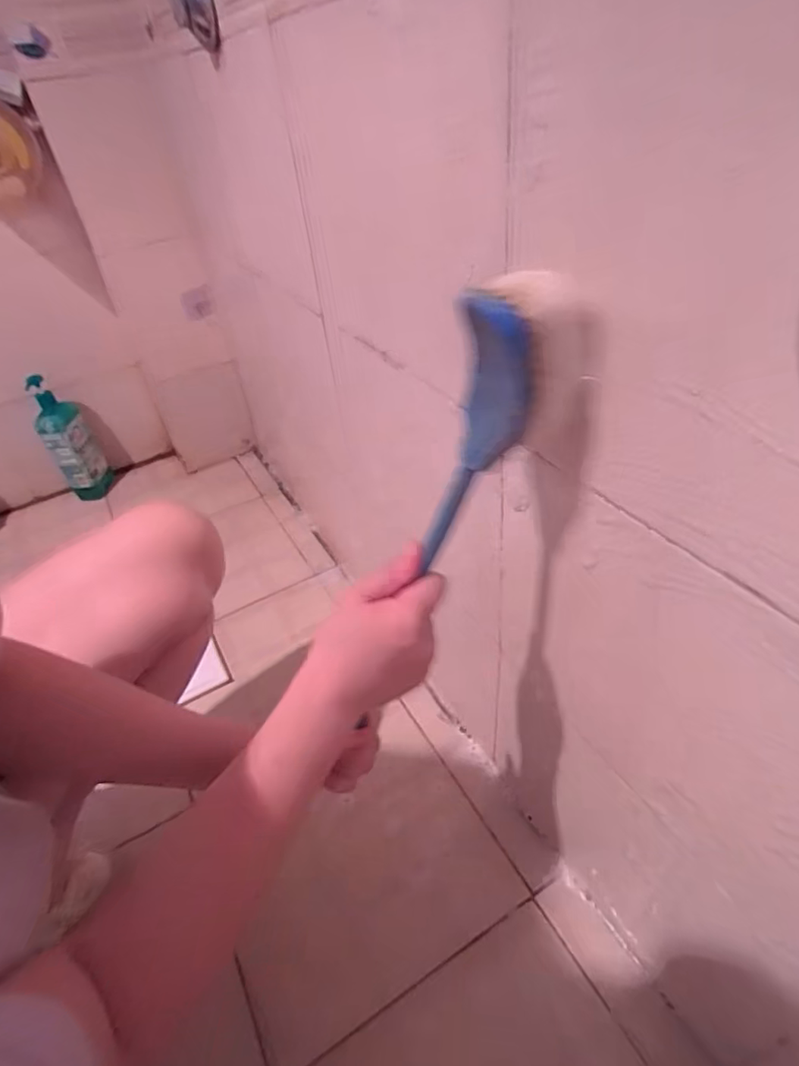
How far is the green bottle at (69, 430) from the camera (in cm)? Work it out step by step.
Edges: (32, 374), (102, 498)
Physical size: about 30.1 cm
Size in the image = sqrt((102 - 32)^2 + (498 - 374)^2) = 142 px
Focal length: about 560 px
Distance = focal length * physical size / size in the image = 560 * 30.1 / 142 = 118.7 cm
